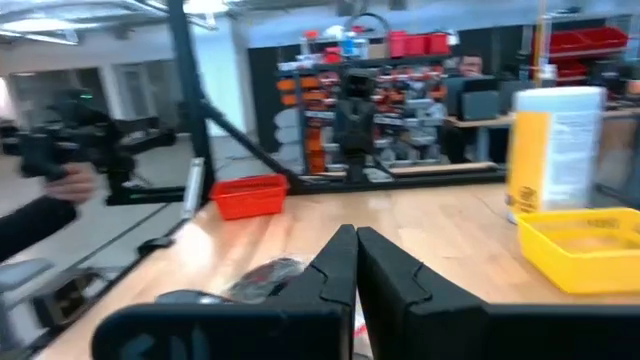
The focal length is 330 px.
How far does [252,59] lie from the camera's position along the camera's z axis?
12.201 ft

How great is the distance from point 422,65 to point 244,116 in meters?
2.422

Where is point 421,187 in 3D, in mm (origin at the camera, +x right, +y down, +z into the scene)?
(227, 10, 742)

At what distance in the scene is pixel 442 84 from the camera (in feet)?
6.932

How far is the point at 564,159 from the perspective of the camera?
465 millimetres

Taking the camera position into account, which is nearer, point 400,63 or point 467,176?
point 467,176

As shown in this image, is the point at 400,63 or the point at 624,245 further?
the point at 400,63

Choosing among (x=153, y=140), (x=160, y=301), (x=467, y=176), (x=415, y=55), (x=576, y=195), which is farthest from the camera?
(x=415, y=55)

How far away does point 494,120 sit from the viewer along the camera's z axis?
204.1cm

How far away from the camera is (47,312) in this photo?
14.21 inches

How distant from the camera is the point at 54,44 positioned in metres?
3.501

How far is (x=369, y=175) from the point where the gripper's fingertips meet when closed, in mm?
679

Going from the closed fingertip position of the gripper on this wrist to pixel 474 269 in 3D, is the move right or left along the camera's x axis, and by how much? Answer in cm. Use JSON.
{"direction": "right", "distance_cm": 18.9}

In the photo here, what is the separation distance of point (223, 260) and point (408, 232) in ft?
0.988

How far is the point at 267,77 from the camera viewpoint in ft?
12.326

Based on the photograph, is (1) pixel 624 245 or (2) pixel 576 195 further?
(2) pixel 576 195

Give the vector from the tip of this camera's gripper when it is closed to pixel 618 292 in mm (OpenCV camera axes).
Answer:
(315, 102, 245)

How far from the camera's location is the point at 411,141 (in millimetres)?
2192

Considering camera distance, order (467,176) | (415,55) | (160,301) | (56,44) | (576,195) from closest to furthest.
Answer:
(160,301), (576,195), (467,176), (415,55), (56,44)

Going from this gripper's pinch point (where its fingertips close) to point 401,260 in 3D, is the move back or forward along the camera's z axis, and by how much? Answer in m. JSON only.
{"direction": "back", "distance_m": 0.032}

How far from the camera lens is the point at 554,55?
141.02 inches

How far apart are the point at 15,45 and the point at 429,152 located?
4388 millimetres

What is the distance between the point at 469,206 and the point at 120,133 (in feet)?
2.587

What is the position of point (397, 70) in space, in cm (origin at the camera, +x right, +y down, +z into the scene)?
(48.6, -72.6, 208.9)

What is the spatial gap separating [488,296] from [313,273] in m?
0.373

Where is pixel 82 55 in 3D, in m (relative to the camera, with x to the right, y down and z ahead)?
(-2.645, -1.410, 3.554)

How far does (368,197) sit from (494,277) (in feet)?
1.110
